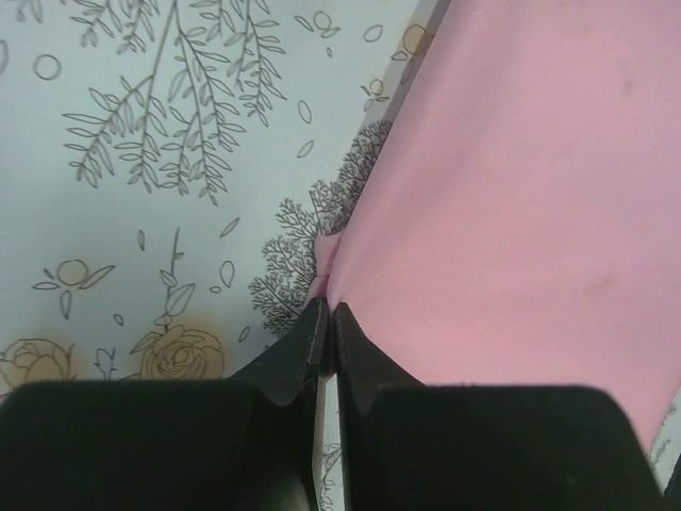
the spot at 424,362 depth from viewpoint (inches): 6.5
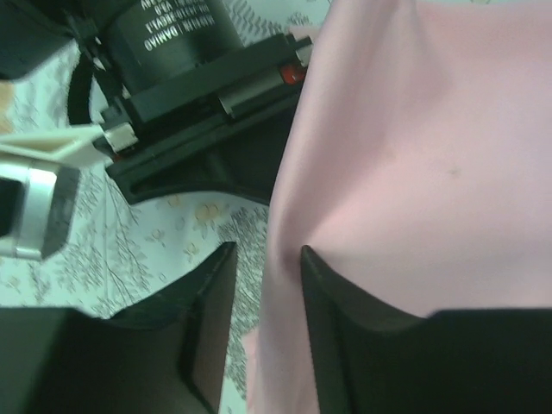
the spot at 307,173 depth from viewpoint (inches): 6.1
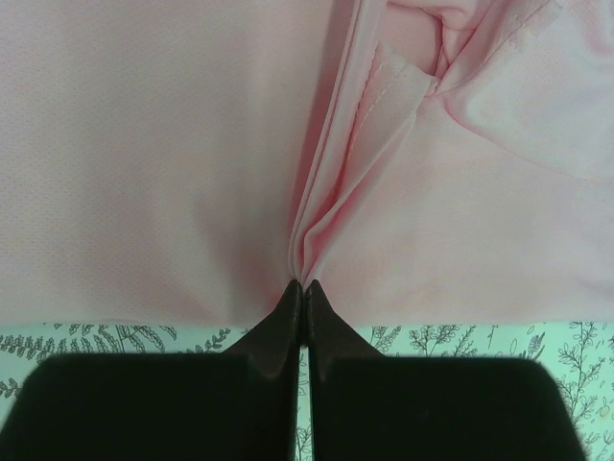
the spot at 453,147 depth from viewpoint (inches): 6.6
